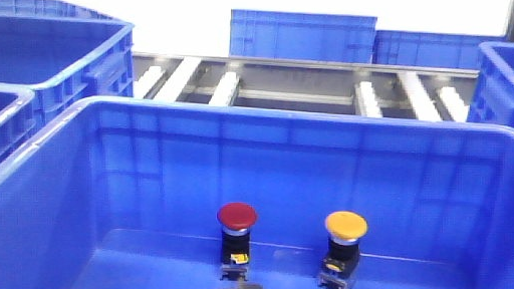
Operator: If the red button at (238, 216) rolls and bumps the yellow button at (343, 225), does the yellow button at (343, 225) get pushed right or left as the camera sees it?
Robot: right
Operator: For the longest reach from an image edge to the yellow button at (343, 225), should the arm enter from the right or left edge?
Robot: left
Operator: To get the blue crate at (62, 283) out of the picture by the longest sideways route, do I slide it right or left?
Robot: right
